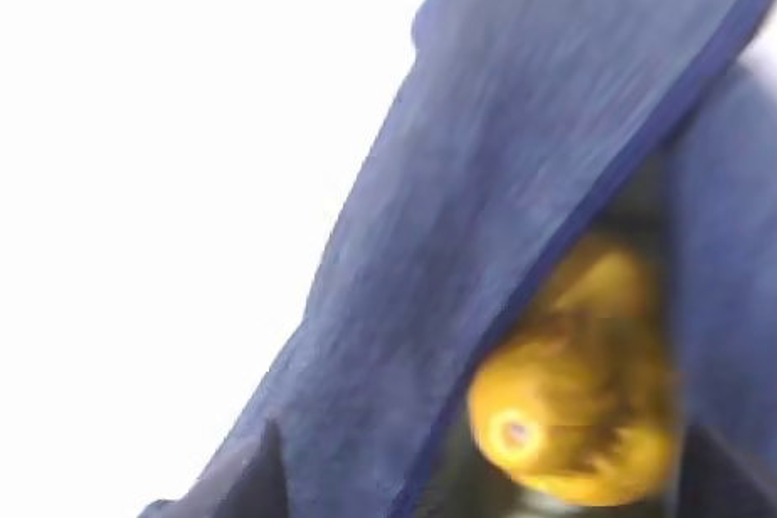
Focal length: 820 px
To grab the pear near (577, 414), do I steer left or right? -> right
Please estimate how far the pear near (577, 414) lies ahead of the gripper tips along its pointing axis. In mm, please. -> approx. 52 mm
